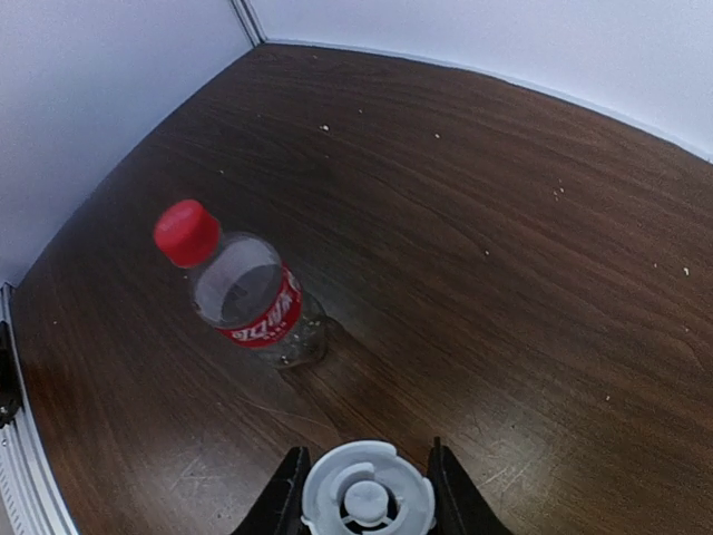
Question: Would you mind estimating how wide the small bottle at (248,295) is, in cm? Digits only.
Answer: 5.6

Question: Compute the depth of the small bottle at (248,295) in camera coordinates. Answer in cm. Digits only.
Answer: 19.7

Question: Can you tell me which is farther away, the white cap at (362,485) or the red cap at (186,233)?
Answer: red cap

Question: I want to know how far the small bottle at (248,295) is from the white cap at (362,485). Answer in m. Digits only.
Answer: 0.140

